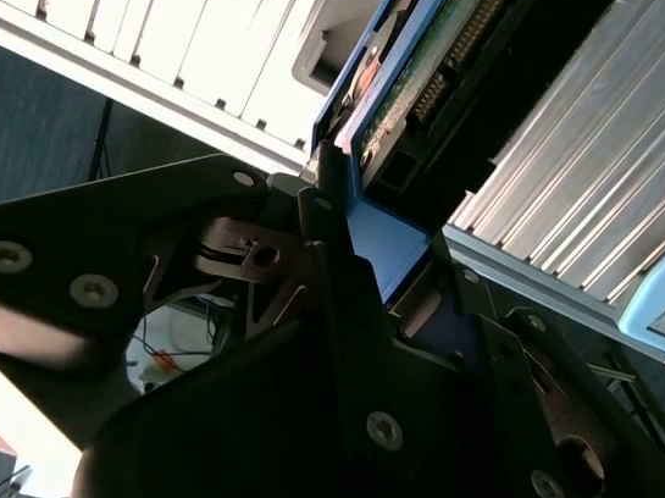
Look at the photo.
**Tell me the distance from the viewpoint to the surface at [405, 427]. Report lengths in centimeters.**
6.9 centimeters

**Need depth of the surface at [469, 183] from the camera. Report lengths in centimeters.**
12.4 centimeters

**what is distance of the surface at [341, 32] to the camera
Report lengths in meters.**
0.389 meters

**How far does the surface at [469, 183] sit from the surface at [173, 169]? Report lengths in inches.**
2.8 inches

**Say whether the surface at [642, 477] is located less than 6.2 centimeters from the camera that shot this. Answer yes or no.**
No

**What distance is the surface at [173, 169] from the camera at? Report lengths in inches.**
4.0 inches

